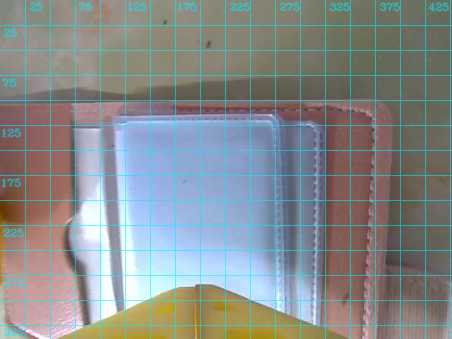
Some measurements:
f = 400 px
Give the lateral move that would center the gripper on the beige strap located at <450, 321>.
Right: 62 millimeters
